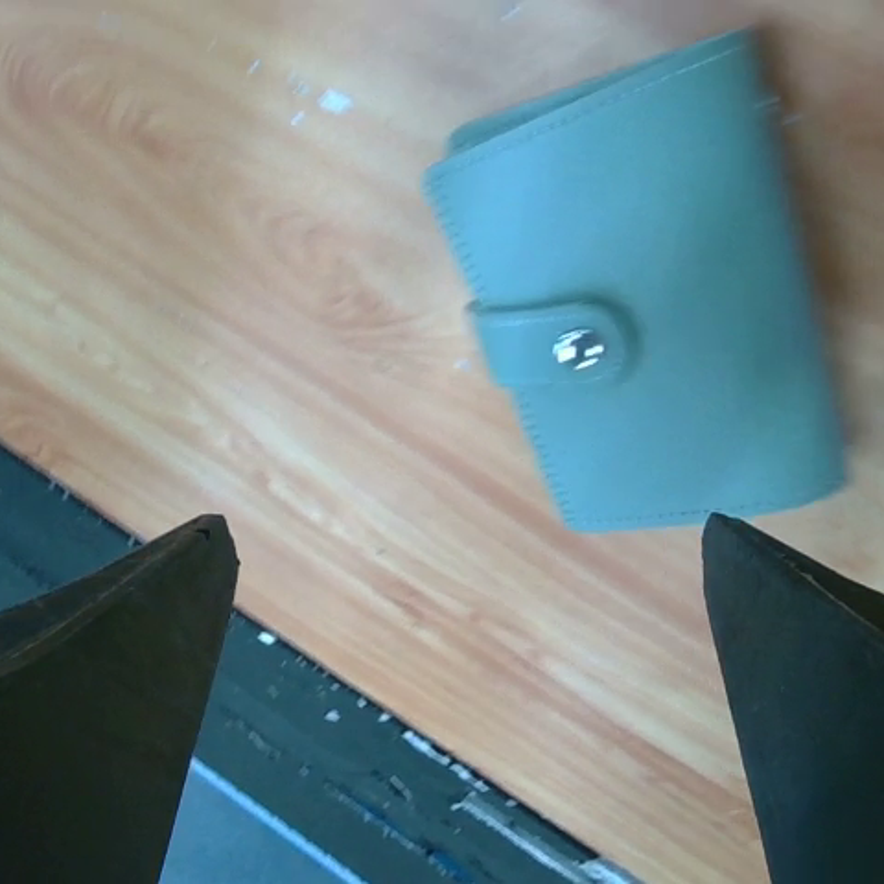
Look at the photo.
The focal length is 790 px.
How far to the side of the end effector does the card holder located at (671, 221) lie? Measure in m. Tell me briefly. Approximately 0.049 metres to the right.
Tell me how far into the scene the card holder located at (671, 221) sits, measured from the camera. Measure in m. Tell me briefly. 0.169 metres, roughly.
